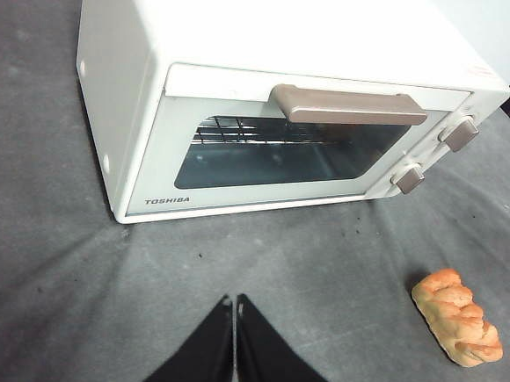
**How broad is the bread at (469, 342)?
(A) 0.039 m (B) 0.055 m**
(B)

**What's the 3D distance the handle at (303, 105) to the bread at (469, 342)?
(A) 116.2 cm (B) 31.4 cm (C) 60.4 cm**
(B)

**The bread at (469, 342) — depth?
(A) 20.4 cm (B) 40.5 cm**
(B)

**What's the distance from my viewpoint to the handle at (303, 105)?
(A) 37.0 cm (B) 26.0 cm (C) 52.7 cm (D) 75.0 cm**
(B)

